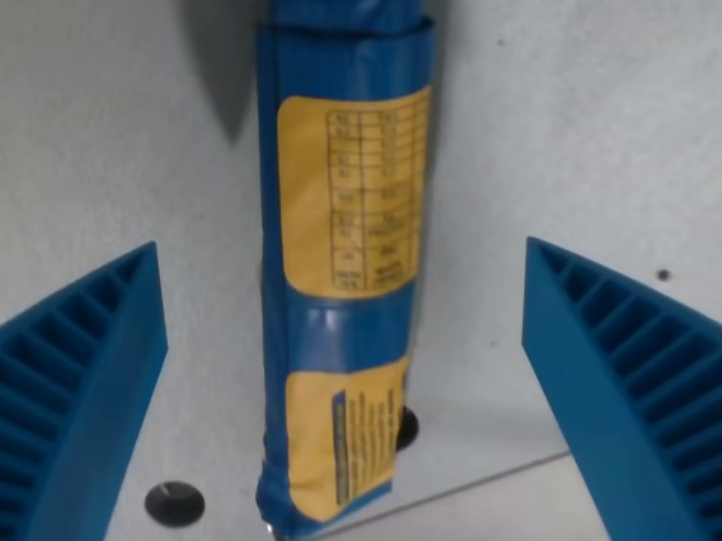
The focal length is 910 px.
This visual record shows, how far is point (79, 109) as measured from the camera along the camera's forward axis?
223 mm

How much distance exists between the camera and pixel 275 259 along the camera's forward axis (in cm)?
22.3

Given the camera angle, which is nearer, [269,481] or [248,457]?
[269,481]

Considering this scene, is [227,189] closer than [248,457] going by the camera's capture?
Yes

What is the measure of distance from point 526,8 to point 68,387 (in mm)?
146

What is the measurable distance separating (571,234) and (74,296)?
0.153 m

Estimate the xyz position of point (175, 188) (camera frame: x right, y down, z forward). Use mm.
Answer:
(-48, -21, 234)

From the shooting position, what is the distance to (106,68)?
8.61 inches

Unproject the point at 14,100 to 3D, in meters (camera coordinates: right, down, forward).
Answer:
(-0.084, -0.041, 0.221)

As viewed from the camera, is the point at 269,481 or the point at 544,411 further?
the point at 544,411

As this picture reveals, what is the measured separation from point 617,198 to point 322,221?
0.274ft

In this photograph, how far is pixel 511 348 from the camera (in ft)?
0.863

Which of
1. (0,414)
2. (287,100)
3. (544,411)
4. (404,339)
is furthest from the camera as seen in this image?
(544,411)

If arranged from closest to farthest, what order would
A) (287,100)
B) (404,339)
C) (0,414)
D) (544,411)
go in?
(0,414), (287,100), (404,339), (544,411)

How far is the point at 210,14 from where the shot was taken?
0.214m

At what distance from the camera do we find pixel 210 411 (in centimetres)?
26.8

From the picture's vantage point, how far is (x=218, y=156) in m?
0.231

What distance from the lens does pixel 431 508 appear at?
29.0 centimetres

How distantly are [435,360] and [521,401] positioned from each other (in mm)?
30

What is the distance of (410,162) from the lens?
0.205 meters

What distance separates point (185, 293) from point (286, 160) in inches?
2.39

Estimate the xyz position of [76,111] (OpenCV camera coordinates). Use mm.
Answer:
(-70, -39, 223)

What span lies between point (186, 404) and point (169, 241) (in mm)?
53
